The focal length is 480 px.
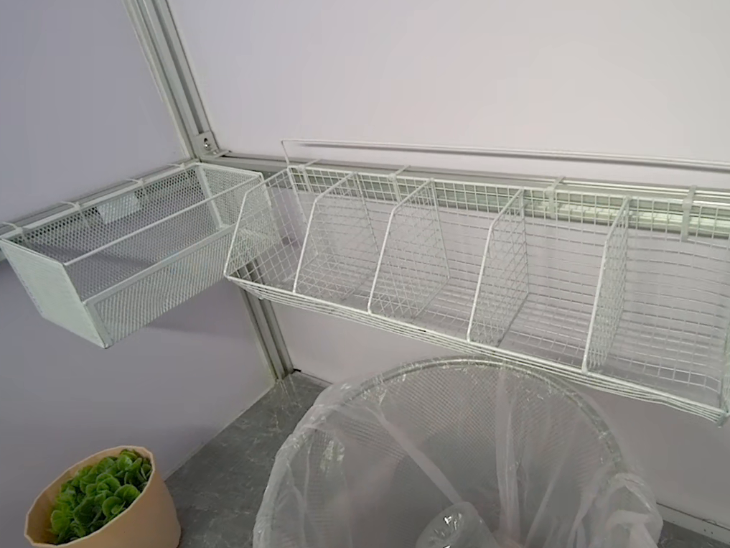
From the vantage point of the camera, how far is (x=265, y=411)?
0.90 m

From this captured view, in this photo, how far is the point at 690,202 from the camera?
0.38 metres

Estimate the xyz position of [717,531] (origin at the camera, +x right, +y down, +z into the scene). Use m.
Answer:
(0.431, 0.297, 0.500)

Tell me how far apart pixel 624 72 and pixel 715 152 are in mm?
101

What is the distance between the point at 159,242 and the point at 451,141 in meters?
0.47

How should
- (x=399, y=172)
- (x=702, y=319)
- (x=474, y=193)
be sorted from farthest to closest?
(x=399, y=172) → (x=474, y=193) → (x=702, y=319)

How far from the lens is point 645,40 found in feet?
1.22

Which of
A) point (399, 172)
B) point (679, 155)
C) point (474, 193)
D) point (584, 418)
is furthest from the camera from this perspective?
point (399, 172)

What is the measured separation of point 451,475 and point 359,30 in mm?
461

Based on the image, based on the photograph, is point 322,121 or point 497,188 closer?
point 497,188

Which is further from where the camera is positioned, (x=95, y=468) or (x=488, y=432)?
(x=95, y=468)

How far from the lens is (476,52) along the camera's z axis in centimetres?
47.6

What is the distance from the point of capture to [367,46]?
56.1cm

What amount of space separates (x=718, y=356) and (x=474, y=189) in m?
0.31

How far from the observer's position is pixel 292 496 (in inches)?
14.89

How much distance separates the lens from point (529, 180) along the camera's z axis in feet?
1.59

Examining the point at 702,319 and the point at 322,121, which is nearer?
the point at 702,319

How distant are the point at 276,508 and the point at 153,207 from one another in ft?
1.74

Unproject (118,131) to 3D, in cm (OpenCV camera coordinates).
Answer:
(-32.0, -17.7, 75.9)

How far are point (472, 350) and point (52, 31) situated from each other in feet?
2.05

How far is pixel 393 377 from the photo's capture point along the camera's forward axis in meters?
0.46

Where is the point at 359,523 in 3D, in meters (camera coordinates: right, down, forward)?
(-0.002, 0.227, 0.467)

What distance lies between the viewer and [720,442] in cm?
47.6
